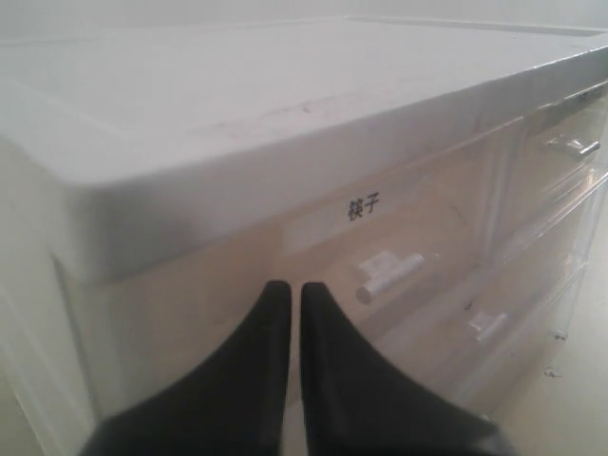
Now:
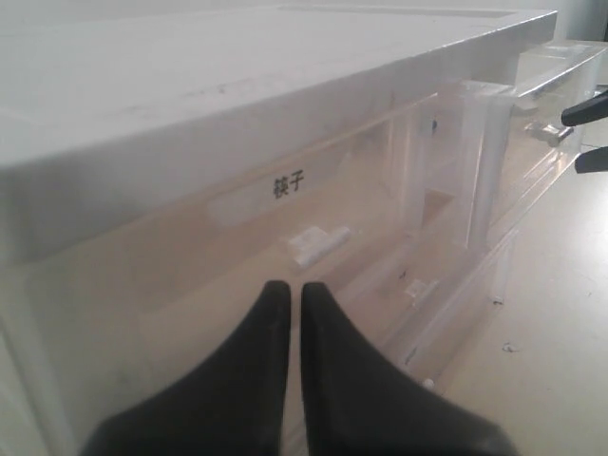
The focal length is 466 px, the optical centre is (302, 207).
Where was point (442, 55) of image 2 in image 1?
[532, 77]
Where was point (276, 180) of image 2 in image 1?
[352, 203]
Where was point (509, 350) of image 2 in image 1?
[570, 390]
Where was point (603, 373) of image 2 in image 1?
out of view
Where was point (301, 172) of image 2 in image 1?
[377, 194]
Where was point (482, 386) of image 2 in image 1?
[538, 426]
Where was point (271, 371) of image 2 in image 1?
on the gripper
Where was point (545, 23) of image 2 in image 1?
out of view
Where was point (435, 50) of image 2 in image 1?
[526, 72]
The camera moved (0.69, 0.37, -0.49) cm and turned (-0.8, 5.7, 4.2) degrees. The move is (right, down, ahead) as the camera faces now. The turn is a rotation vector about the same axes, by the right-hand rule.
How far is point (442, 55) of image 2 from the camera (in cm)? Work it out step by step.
Match in image 1: (532, 77)
Lens distortion: small
Without the rotation = (532, 77) rotated by (0.8, -5.7, -4.2) degrees = (468, 61)
Parallax in x = 468 - 442 = 26 px
Pixels from centre = 468 - 302 = 166 px
Depth = (focal length * move right - pixels from centre * move ahead) / parallax = (466 * 0.69 - 166 * (-0.49)) / 26 = (321.54 - (-81.34)) / 26 = 402.88 / 26 = 15.5 cm
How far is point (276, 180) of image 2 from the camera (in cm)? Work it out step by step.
Match in image 1: (352, 203)
Lens distortion: small
Without the rotation = (352, 203) rotated by (0.8, -5.7, -4.2) degrees = (305, 195)
Parallax in x = 305 - 276 = 29 px
Pixels from centre = 305 - 302 = 3 px
Depth = (focal length * move right - pixels from centre * move ahead) / parallax = (466 * 0.69 - 3 * (-0.49)) / 29 = (321.54 - (-1.47)) / 29 = 323.01 / 29 = 11.1 cm
